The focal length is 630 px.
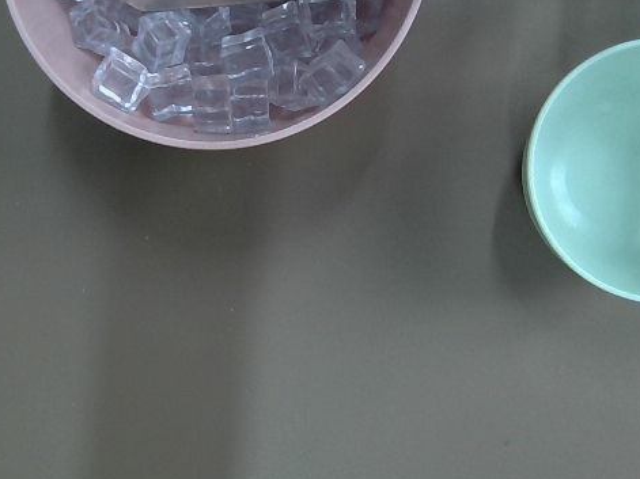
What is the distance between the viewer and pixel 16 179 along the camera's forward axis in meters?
0.374

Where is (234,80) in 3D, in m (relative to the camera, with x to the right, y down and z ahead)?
(-0.045, -0.083, 0.323)

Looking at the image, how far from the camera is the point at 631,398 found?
0.382m

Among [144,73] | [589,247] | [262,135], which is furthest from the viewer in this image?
[589,247]

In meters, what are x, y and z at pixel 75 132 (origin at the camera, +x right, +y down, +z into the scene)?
(-0.149, -0.065, 0.375)

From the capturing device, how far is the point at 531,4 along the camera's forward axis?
1.243ft

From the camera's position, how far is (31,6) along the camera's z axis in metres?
0.292

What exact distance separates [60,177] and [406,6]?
0.227m

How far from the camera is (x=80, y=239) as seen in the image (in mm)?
375

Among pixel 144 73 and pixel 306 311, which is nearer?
pixel 144 73

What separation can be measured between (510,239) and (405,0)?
160mm

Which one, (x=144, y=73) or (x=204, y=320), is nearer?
(x=144, y=73)

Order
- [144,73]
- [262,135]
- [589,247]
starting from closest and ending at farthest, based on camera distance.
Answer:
[262,135] → [144,73] → [589,247]

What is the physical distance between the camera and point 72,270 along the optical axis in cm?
37.5

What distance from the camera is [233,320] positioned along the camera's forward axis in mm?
377

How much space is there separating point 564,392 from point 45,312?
31.3 centimetres

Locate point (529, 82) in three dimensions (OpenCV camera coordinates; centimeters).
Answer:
(12.5, -9.5, 37.9)

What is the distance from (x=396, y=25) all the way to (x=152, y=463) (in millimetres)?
284

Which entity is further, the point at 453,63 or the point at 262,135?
the point at 453,63

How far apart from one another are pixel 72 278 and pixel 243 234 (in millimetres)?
107

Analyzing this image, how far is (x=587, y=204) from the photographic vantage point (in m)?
0.375

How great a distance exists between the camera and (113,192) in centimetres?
37.5

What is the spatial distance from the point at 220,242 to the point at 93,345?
0.325 ft
